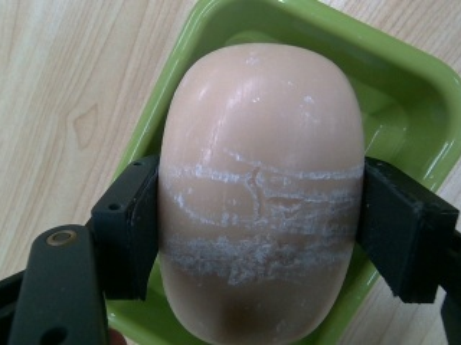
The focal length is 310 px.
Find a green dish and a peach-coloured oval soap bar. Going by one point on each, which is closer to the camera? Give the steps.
Green dish: at (412, 94), depth ≈ 9.9 cm
Peach-coloured oval soap bar: at (261, 167), depth ≈ 6.4 cm
Compare the depths: 6.4 < 9.9
Closer to the camera: peach-coloured oval soap bar
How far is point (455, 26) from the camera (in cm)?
11.6
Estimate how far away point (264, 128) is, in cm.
6.4
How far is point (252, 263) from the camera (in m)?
0.07
